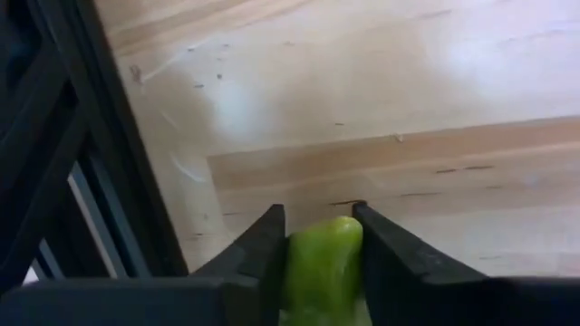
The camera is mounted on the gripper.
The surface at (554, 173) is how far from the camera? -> 3.5 in.
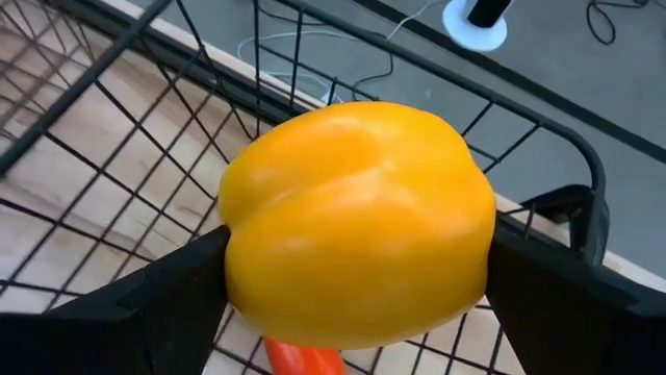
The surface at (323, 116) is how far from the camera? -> 3.8 in.
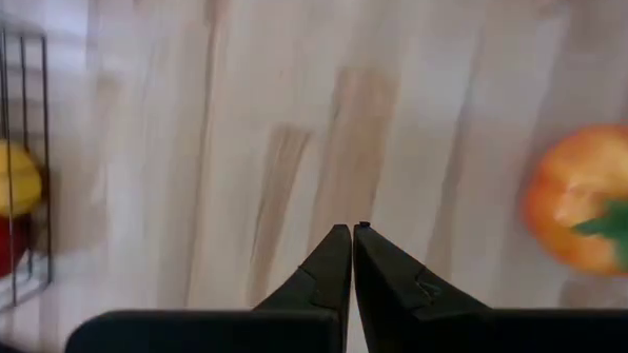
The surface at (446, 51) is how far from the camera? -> 8.7 in.
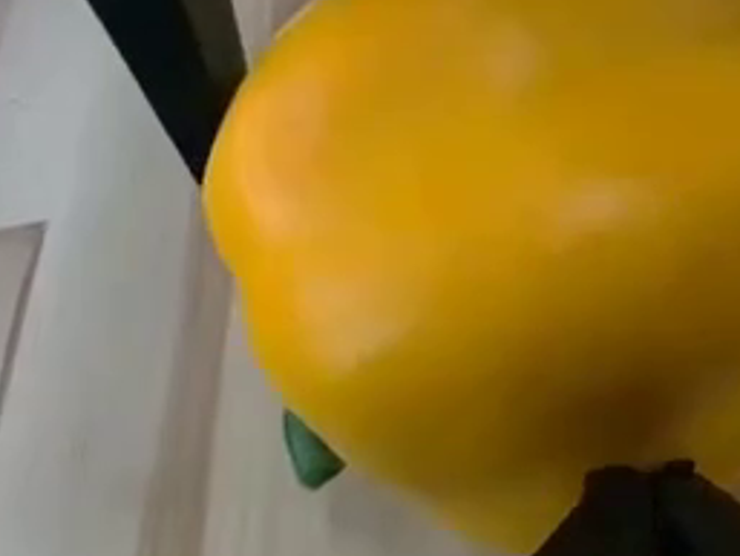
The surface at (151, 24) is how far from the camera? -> 4.4 in.
